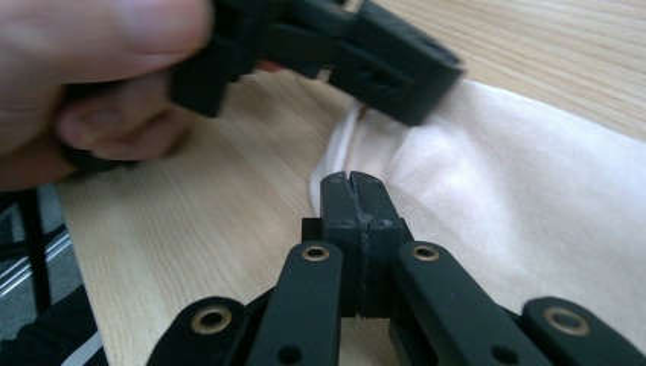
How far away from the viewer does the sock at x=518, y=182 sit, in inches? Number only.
4.1
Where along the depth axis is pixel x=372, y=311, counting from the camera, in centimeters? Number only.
7.6
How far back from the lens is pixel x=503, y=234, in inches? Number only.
3.9
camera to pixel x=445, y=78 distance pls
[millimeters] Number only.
105
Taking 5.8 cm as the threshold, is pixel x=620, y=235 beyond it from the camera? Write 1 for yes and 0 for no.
1
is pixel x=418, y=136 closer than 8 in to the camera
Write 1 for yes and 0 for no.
1
